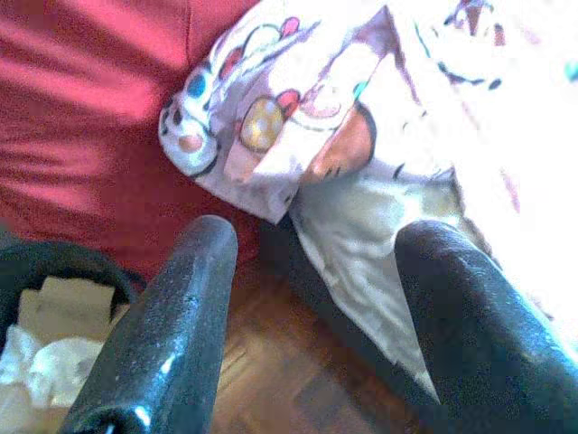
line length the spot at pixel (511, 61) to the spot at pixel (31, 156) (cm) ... 57.2
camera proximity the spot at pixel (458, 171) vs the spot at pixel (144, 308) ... spot at pixel (144, 308)
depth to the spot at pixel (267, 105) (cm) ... 41.4
